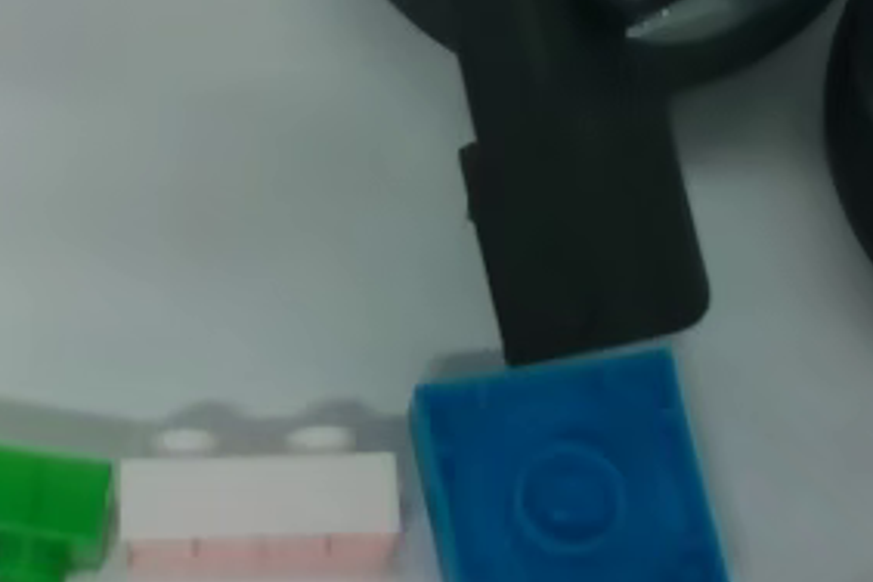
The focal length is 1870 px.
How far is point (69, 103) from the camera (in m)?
0.240
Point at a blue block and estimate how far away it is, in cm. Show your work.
Location: (564, 496)
Edges: (436, 529), (700, 476)
Span in pixels = √((700 - 436)² + (529 - 476)²) = 269 px
Real span ≈ 3.2 cm
Distance = focal length · real span / span in pixels = 1870 · 3.2 / 269 = 22.2 cm
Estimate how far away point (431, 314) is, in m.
0.235
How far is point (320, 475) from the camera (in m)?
0.212
